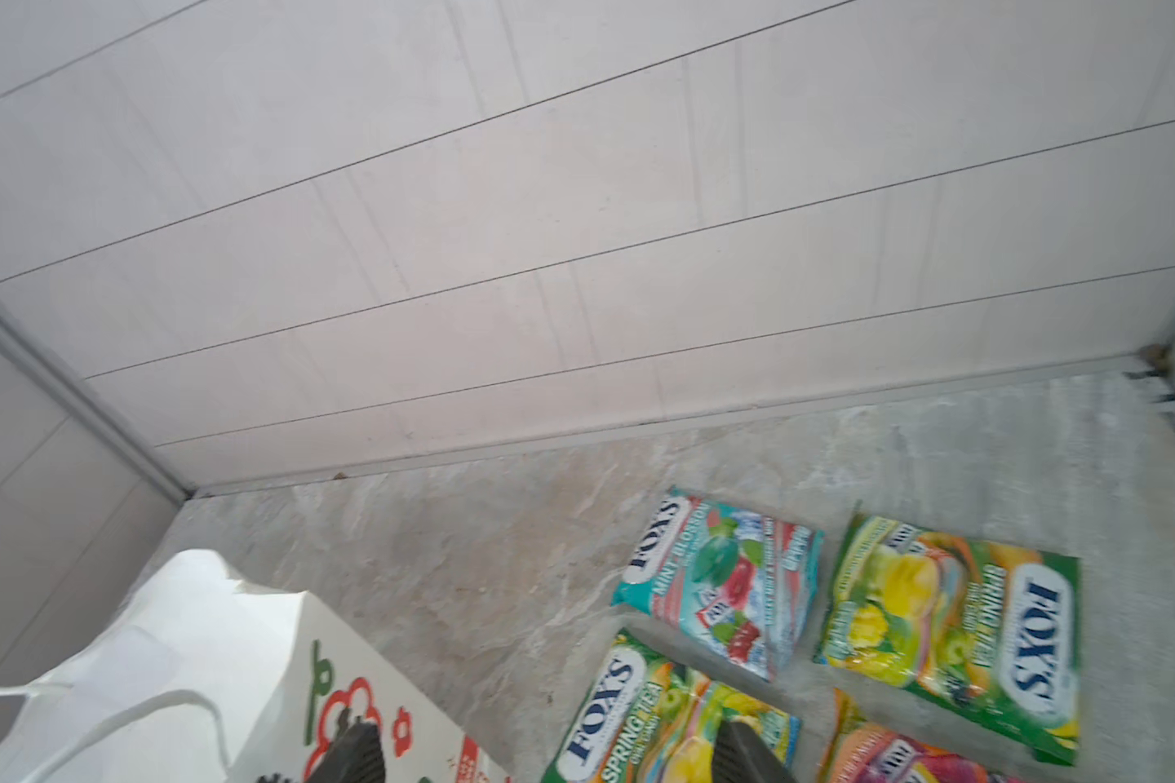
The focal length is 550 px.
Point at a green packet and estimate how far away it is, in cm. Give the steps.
Pixel: (950, 612)
Endpoints: (945, 706), (980, 540)
Apparent size = √((980 - 945)² + (706 - 540)²) = 170 px
Physical size ≈ 11.7 cm
Distance from the camera = focal length × physical size / apparent size = 550 × 11.7 / 170 = 37.9 cm
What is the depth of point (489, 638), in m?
0.51
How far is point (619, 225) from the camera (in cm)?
49.2
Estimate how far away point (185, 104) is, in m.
0.46
